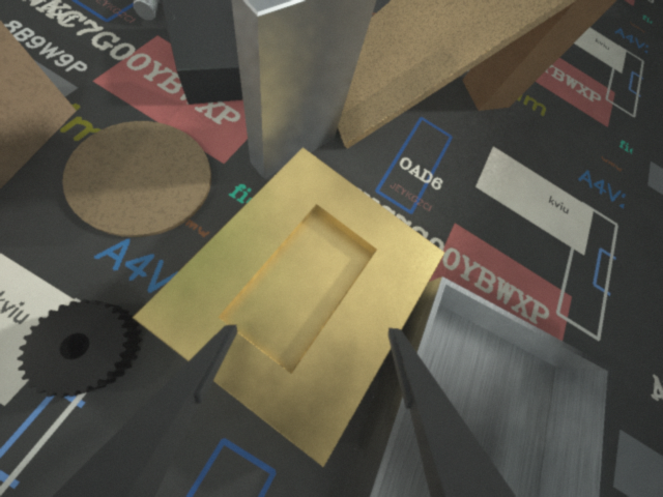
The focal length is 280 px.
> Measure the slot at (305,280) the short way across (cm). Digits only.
5
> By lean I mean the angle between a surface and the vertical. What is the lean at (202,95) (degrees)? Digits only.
0
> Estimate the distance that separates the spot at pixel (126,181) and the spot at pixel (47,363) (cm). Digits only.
12
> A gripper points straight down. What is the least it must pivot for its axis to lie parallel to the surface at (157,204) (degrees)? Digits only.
90
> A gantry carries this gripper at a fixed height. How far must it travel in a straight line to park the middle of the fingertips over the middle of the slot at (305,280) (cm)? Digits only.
3
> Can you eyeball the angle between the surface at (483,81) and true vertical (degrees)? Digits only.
0
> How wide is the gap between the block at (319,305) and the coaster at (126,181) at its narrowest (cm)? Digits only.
4
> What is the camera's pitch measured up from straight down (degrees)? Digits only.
22
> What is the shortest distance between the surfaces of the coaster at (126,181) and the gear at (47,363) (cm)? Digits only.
4
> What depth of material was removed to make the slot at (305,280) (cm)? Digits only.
1
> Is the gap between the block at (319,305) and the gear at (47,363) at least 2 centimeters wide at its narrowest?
no
